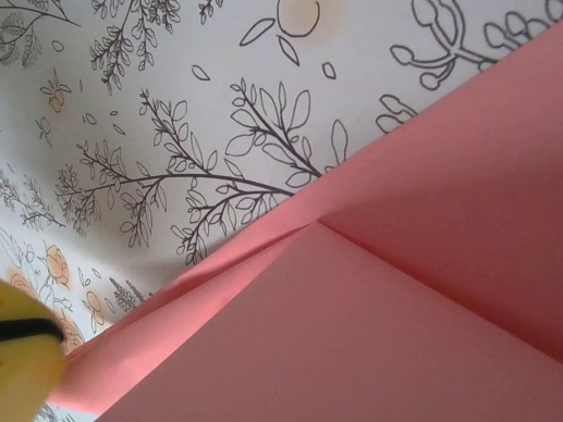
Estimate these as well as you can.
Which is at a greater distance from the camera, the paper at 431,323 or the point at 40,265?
point at 40,265
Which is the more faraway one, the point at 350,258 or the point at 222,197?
point at 222,197
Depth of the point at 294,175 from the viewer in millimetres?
82
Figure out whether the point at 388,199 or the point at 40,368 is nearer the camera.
point at 388,199
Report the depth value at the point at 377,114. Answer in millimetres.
68
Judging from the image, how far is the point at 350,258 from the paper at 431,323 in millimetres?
17
